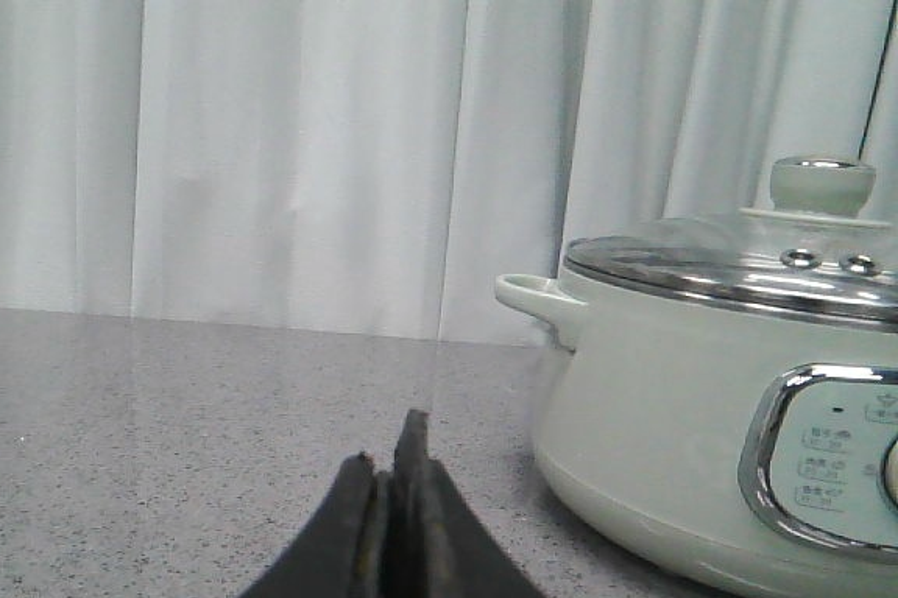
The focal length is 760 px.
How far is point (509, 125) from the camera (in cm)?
74.0
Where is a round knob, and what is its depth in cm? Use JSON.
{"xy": [830, 186], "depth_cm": 37.0}
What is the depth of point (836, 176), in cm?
36.8
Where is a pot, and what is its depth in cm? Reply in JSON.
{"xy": [716, 421], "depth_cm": 31.1}
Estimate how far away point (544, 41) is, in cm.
72.5
